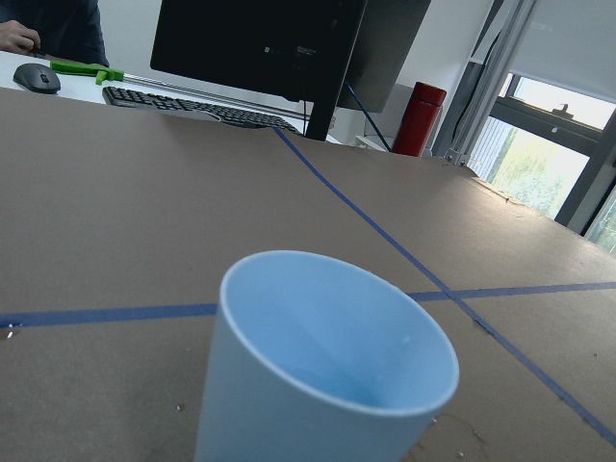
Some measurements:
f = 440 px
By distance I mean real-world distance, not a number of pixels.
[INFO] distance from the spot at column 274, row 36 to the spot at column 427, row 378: 689 millimeters.
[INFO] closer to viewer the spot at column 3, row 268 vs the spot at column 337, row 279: The spot at column 337, row 279.
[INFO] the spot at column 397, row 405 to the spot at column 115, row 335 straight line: 140 millimeters.
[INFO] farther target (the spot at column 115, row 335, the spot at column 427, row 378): The spot at column 115, row 335.
